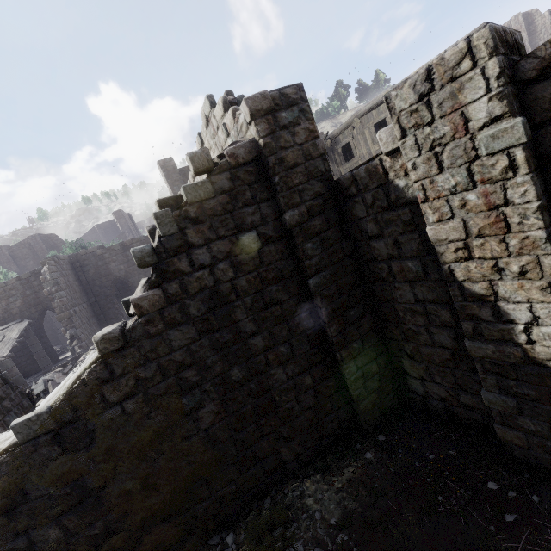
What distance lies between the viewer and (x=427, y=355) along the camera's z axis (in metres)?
5.71

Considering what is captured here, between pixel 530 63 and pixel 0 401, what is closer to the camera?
pixel 530 63

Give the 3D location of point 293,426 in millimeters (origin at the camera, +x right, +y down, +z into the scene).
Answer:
(386, 3301, 6020)

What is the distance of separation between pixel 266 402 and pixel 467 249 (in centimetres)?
462

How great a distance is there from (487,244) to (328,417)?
15.8 feet

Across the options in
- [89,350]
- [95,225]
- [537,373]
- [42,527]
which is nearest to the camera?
[537,373]

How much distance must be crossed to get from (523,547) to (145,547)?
19.2 feet

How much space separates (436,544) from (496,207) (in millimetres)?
4893

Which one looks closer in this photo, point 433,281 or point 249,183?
point 433,281

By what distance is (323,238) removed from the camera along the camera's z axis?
579 centimetres

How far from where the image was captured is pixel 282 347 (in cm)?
589

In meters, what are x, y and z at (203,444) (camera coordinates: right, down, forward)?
(-1.38, 3.25, 5.29)

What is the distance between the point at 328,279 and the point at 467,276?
2445mm

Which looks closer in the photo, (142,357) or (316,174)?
(142,357)

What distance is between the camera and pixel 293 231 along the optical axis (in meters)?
5.59

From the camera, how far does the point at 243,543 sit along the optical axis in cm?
483

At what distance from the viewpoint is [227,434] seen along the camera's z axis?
5.51m

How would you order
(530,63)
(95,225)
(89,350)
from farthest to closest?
1. (95,225)
2. (89,350)
3. (530,63)

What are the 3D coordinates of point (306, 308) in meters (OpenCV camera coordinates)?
(0.69, 0.73, 6.04)

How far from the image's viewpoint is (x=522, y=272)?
357cm

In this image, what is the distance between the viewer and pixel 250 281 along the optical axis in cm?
560

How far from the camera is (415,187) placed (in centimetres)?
415

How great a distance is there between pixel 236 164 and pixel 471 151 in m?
3.77
